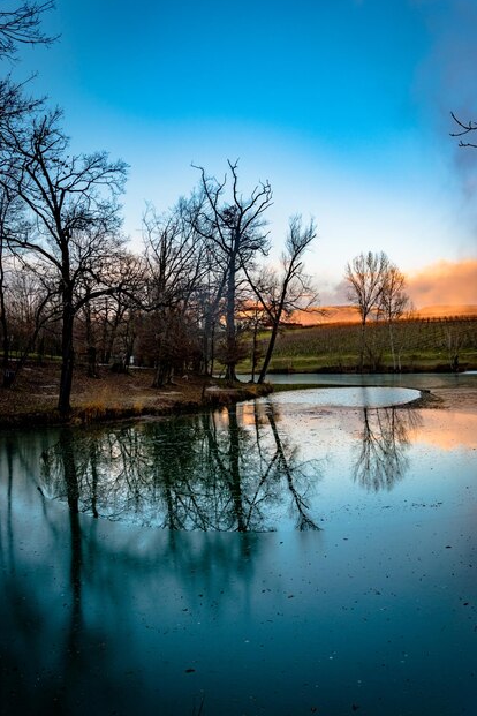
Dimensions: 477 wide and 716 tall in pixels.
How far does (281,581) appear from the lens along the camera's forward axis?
5.53 meters

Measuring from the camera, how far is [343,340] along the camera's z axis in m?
75.0

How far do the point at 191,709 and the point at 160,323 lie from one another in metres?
25.1

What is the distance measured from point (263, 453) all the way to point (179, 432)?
163 inches

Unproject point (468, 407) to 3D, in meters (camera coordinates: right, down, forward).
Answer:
(8.97, 1.93, 20.36)

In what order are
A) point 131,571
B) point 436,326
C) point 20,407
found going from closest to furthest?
1. point 131,571
2. point 20,407
3. point 436,326

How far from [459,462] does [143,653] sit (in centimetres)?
838

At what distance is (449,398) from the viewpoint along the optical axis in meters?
24.7

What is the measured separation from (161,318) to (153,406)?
545 cm

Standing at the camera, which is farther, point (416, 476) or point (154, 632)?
point (416, 476)

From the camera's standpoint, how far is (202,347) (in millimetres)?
37403

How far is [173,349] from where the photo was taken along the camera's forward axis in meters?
29.7

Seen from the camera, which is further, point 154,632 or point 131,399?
point 131,399

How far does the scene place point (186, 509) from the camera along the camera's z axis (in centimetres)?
824

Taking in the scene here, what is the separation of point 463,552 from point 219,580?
292 cm

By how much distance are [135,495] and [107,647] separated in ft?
15.9

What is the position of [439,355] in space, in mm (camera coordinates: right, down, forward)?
(22988, -263, 59650)

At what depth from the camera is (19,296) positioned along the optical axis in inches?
1629

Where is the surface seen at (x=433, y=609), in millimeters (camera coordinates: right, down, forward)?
(1818, 2339, 4860)

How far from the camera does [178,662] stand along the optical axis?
4.15 metres

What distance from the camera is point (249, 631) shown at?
15.0ft

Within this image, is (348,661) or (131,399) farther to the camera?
(131,399)

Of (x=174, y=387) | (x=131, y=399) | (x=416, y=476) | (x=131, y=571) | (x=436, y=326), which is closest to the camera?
(x=131, y=571)
